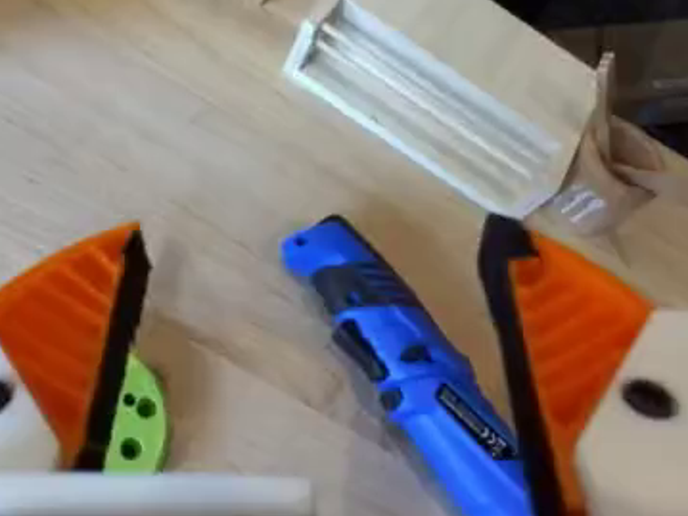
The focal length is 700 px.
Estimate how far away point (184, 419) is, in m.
0.350
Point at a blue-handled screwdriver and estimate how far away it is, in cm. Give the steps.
Position in the image: (418, 380)
Opposite edges: (388, 419), (471, 364)
Size in the image = sqrt((471 - 388)**2 + (419 - 364)**2) = 100 px
Actual size ~ 5.1 cm
Depth = focal length * actual size / size in the image = 700 * 5.1 / 100 = 35.7 cm
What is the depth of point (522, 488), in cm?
33.2
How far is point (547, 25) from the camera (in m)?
1.982
